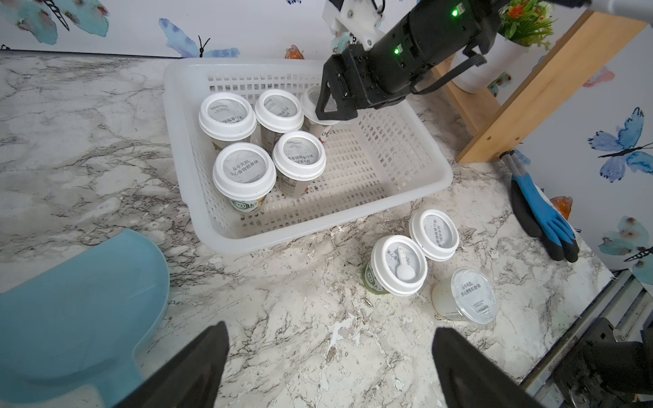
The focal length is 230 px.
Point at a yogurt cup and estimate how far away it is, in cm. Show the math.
Location: (243, 167)
Endpoints: (221, 151), (265, 195)
Size in the image = √((265 - 221)² + (195 - 151)²) = 62 px
Real size ≈ 6.8 cm
Depth = focal length × real size / size in the image = 230 × 6.8 / 62 = 25.2 cm
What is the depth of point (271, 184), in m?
0.269
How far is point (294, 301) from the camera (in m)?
0.295
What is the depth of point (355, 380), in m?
0.273
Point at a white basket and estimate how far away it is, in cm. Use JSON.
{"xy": [388, 166], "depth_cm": 40.9}
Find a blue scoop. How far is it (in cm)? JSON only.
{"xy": [78, 318], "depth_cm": 22.8}
